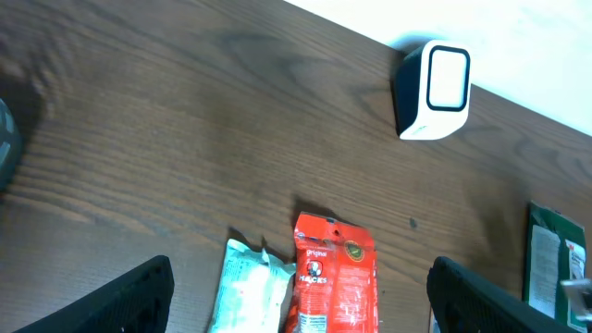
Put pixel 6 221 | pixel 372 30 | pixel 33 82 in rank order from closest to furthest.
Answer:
pixel 6 221 < pixel 33 82 < pixel 372 30

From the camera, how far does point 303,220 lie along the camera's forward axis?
348 millimetres

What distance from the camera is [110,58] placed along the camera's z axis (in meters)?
0.341

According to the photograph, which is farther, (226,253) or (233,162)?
(233,162)

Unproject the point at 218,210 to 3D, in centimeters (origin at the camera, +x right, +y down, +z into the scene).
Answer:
(-9.2, 5.0, 34.7)

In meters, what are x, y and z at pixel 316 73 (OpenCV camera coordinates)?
(0.026, -0.133, 0.429)

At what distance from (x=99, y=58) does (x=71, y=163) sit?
12.3 centimetres

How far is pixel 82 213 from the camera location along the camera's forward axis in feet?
0.993

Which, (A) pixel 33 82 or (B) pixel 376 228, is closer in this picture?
(A) pixel 33 82

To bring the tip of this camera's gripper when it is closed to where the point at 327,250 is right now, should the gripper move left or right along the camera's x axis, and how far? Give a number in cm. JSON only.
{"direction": "right", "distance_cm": 3.5}

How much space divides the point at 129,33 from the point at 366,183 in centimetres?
35.3

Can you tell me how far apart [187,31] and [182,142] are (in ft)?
0.478

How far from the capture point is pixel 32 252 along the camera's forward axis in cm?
28.3

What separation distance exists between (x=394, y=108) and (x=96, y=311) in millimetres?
457

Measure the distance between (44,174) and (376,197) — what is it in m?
0.386

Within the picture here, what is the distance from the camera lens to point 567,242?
19.85 inches

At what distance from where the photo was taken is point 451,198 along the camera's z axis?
46.4 centimetres

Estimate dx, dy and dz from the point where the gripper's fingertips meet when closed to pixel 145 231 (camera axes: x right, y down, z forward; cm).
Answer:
(-16.2, 3.5, 22.3)

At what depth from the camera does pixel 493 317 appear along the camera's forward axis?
2.57 inches

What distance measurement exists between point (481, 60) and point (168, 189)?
501 millimetres

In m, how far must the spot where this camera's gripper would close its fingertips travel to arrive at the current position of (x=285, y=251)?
0.276

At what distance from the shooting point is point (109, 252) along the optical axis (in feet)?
0.997

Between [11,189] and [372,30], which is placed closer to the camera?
[11,189]

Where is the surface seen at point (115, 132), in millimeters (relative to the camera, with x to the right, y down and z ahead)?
(-201, -38, 327)

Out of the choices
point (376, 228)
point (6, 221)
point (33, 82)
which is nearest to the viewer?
point (6, 221)

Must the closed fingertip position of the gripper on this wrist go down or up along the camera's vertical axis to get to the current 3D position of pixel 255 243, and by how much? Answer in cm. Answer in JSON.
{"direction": "down", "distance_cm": 5.7}

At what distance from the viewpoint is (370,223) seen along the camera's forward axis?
1.341 ft
